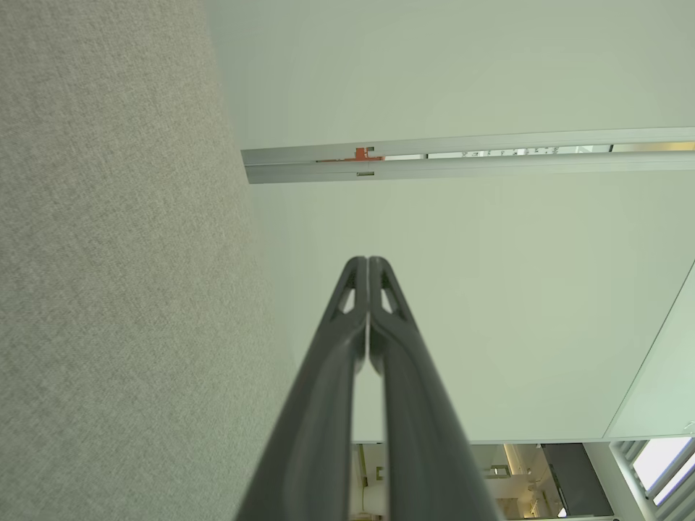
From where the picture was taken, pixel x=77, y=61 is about one hundred sixty-nine millimetres away.
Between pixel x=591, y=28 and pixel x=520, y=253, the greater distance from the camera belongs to pixel x=520, y=253.
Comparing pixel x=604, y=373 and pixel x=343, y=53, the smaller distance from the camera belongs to pixel x=343, y=53.
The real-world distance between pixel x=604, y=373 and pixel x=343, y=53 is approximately one thousand seventy millimetres.
